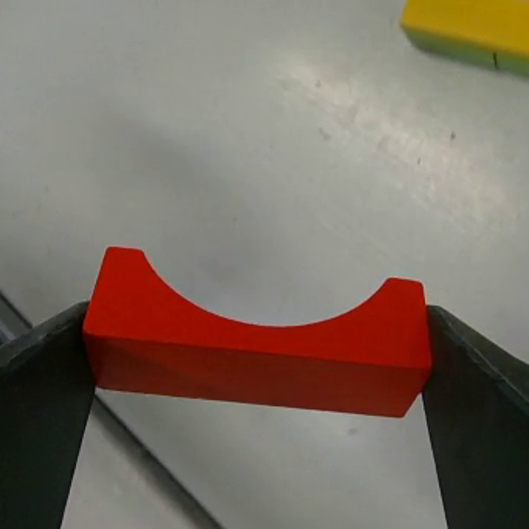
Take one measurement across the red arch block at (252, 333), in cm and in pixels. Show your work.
Actual size: about 7.5 cm
Edge pixels: (85, 315), (431, 354)
Size in the image = sqrt((431 - 85)^2 + (354 - 315)^2) = 348 px
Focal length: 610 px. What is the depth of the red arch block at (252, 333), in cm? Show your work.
Distance from the camera = focal length * actual size / size in the image = 610 * 7.5 / 348 = 13.1 cm
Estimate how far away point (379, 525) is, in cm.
35.1
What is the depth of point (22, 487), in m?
0.105
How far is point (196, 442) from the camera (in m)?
0.399
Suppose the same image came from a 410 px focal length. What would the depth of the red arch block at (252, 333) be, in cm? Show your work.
Distance from the camera = focal length * actual size / size in the image = 410 * 7.5 / 348 = 8.8 cm
